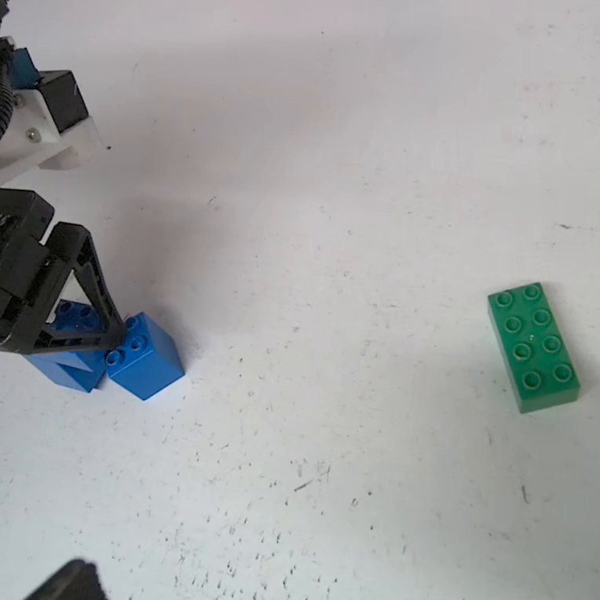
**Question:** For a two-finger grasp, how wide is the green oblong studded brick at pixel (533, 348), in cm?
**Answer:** 3.3 cm.

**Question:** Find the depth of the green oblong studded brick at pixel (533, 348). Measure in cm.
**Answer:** 29.1 cm.

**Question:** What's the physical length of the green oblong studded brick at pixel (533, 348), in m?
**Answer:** 0.065 m.

